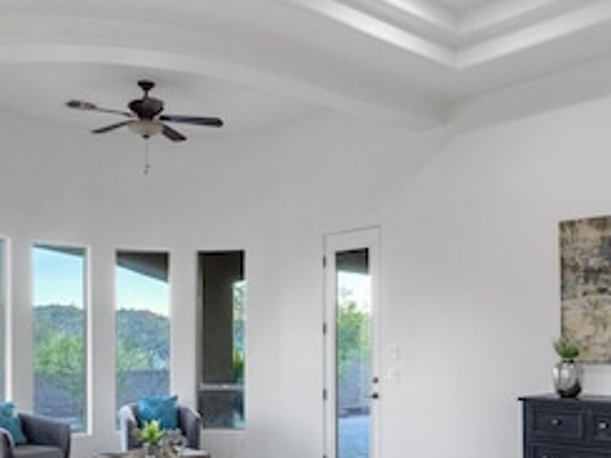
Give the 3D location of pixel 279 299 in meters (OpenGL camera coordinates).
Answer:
(-0.24, -0.69, -7.90)

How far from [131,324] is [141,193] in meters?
1.31

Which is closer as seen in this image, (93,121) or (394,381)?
(394,381)

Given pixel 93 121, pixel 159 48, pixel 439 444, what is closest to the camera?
pixel 159 48

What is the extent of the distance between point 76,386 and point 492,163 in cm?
448

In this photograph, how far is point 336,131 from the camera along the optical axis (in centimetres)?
742

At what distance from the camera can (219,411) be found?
819 cm

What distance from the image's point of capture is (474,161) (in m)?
6.19

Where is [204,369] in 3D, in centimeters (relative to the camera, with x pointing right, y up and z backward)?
(-102, -144, -829)

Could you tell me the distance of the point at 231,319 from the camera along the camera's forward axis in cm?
835

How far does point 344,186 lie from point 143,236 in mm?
2280

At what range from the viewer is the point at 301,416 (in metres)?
7.51

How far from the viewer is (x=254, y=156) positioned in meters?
8.22

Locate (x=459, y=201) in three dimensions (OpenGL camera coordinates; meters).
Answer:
(1.19, 0.20, -6.26)

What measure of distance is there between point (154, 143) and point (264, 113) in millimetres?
1412

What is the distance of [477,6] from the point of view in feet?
17.5

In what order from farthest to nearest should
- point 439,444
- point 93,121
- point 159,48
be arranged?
point 93,121 > point 439,444 > point 159,48

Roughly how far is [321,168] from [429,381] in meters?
2.29

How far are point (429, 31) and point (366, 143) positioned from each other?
180 cm

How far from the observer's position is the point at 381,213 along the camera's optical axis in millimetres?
6911

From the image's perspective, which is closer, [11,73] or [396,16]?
[396,16]

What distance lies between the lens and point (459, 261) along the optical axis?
6.19m
